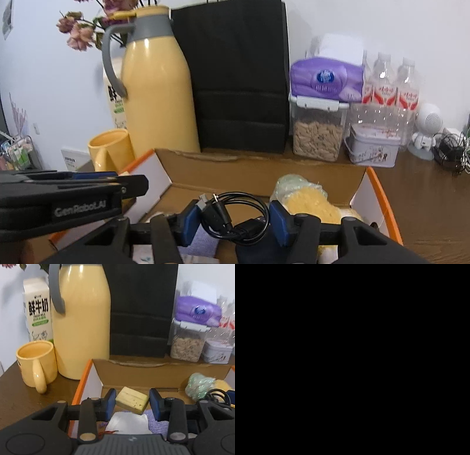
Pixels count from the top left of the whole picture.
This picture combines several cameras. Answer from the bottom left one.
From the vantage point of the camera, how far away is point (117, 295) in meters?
0.400

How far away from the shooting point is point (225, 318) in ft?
1.445

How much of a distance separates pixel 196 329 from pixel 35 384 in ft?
1.351

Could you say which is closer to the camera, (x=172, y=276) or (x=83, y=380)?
(x=83, y=380)

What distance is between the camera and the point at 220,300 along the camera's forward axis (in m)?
0.441

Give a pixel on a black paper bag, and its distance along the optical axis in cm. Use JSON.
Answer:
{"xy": [140, 298], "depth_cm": 39.4}

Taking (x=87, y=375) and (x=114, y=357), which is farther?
(x=114, y=357)

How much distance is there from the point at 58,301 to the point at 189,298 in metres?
0.343

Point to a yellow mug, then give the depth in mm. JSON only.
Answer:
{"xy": [36, 365], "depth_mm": 271}

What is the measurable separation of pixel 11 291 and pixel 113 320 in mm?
493

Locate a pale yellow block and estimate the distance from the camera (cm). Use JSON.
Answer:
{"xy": [132, 399], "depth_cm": 14.8}

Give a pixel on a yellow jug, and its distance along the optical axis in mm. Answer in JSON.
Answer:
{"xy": [82, 315], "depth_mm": 284}

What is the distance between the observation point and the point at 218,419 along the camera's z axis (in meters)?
0.073

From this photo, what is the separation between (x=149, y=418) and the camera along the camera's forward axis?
0.752 ft

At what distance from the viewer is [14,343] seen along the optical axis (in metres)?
0.614

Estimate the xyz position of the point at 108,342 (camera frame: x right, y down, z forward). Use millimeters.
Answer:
(-22, -41, 374)

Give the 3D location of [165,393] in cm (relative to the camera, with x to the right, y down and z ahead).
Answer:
(10.2, 7.5, 31.2)

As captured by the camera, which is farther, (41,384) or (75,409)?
(41,384)

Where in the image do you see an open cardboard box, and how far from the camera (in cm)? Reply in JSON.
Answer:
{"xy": [154, 368], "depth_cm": 29.9}

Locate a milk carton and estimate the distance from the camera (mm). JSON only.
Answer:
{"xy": [36, 309], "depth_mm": 360}

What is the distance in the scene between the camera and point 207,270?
1.351 feet

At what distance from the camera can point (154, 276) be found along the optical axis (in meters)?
0.356

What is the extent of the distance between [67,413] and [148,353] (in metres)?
0.390
